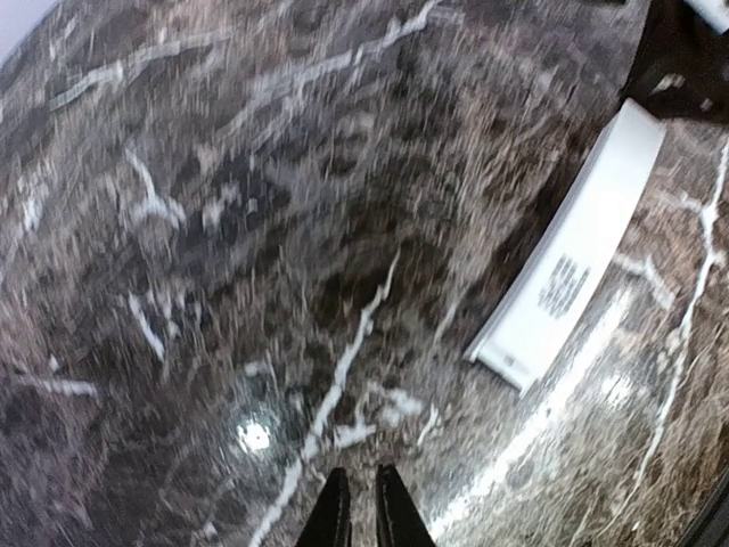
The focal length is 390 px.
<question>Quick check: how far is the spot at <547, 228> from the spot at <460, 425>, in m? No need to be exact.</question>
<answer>0.10 metres</answer>
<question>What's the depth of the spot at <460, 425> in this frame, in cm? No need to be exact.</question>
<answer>17 centimetres</answer>
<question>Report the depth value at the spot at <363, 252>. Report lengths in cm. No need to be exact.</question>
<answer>18 centimetres</answer>
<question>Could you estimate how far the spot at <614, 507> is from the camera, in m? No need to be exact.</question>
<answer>0.15 metres</answer>
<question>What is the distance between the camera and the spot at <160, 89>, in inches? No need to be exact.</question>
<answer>9 inches</answer>
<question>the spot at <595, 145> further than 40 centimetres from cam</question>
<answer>no</answer>
